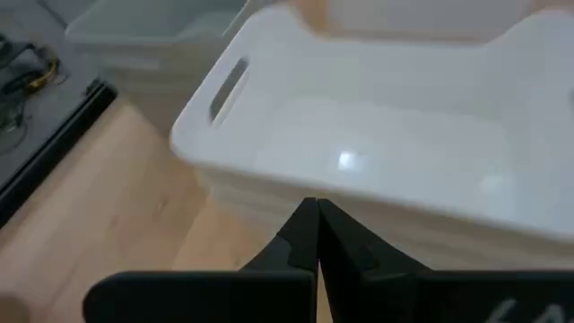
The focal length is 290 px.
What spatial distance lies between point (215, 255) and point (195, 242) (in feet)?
0.079

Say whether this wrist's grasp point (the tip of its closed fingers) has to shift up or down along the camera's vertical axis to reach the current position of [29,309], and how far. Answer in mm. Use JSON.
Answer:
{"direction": "down", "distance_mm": 105}

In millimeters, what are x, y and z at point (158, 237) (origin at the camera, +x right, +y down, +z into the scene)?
(-121, 68, 268)

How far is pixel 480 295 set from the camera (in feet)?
0.117

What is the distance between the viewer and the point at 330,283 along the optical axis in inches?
3.39

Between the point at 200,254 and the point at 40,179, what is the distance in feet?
0.776

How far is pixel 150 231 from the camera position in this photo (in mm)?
272

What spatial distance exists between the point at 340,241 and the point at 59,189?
1.218 ft

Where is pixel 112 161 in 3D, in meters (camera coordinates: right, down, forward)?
(-0.206, -0.003, 0.336)

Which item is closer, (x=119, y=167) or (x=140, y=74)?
(x=140, y=74)

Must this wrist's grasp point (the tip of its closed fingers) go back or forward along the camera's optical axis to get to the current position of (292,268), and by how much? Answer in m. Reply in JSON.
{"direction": "back", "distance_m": 0.050}

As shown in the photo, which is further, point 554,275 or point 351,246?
point 351,246

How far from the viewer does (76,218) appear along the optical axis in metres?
0.297

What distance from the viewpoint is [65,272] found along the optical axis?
26.2 cm

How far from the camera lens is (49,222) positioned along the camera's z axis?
29.9cm

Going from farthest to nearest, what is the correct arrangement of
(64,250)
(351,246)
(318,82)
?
(64,250) → (318,82) → (351,246)

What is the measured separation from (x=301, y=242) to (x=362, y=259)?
0.016 m

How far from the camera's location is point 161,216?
11.03 inches

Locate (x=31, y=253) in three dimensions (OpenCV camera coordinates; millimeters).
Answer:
(-251, 87, 280)

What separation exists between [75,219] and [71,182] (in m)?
0.057

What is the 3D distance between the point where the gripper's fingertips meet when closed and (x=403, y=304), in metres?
0.069

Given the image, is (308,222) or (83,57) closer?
(308,222)

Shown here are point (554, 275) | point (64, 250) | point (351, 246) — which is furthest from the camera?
point (64, 250)

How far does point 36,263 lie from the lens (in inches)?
10.76

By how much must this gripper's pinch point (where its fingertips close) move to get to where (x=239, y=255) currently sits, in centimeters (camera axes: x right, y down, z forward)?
(-5.2, 5.7, 13.5)

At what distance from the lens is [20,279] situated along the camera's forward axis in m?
0.266

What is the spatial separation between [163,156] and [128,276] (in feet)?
1.036
